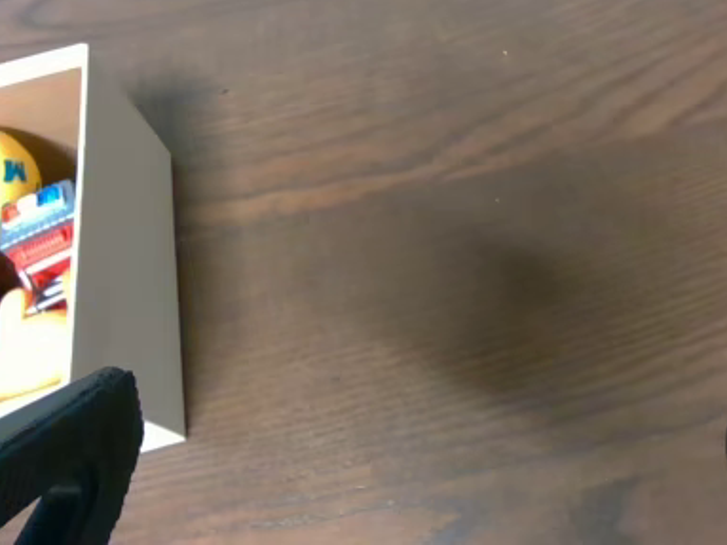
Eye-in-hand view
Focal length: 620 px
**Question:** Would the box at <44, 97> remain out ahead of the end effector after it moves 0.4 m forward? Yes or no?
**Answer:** No

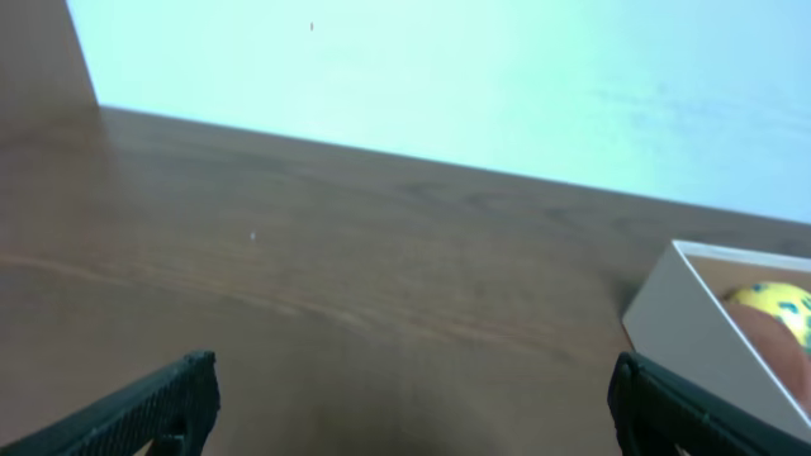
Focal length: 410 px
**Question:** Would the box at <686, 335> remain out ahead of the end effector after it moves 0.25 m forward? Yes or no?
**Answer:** No

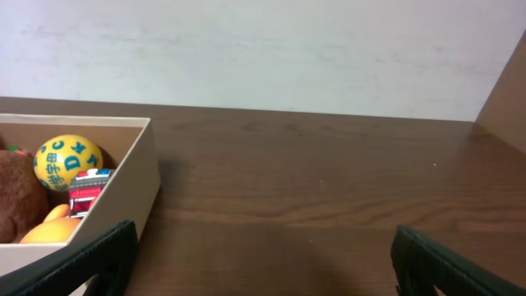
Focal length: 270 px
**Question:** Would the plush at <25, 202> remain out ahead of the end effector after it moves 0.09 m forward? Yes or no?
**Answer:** Yes

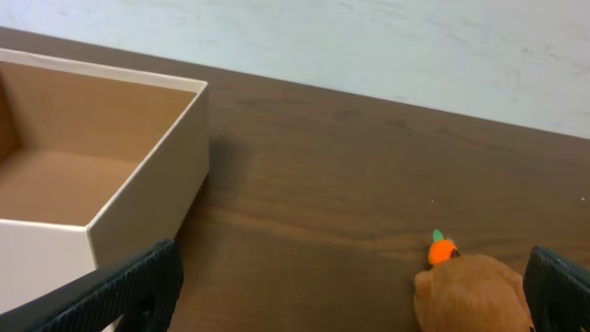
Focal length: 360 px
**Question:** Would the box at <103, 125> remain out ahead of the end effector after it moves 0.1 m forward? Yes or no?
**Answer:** Yes

